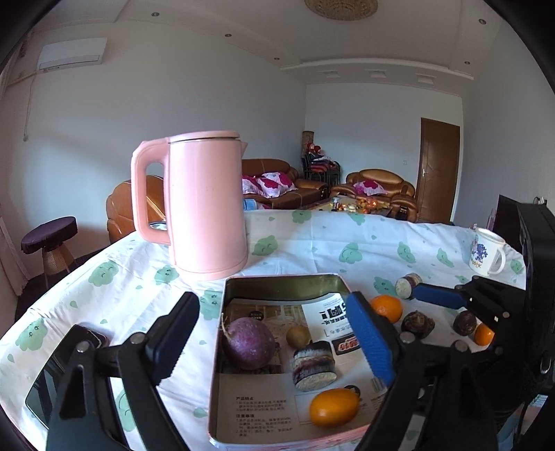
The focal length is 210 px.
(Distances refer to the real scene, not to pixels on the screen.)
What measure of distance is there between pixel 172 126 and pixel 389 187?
11.475ft

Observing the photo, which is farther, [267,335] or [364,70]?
[364,70]

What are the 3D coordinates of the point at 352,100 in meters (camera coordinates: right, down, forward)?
(1.718, -2.905, 3.580)

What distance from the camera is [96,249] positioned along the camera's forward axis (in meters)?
1.69

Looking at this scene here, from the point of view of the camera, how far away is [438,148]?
2.91 m

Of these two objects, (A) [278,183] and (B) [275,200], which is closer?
(B) [275,200]

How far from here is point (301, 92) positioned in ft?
12.97

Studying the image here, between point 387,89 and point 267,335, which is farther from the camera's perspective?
point 387,89

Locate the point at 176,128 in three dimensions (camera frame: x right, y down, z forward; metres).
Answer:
(-1.159, -1.316, 2.145)

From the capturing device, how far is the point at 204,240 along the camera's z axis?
31.2 cm

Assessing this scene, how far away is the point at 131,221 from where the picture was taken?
1.30 m

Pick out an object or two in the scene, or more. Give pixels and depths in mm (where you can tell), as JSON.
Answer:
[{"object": "small yellow fruit", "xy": [298, 335], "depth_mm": 200}, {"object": "phone", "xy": [59, 375]}, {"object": "small orange", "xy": [484, 335]}, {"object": "white mug", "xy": [486, 255]}, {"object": "metal tin", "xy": [284, 279], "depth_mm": 267}, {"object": "tall pink kettle", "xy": [205, 205], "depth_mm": 295}]

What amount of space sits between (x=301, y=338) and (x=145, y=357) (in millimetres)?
168

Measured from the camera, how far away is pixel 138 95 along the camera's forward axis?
5.264ft

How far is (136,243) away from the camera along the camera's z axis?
0.37 m

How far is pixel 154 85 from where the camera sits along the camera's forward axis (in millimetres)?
1700

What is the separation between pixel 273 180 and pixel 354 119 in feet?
8.18

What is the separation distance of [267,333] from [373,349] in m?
0.12
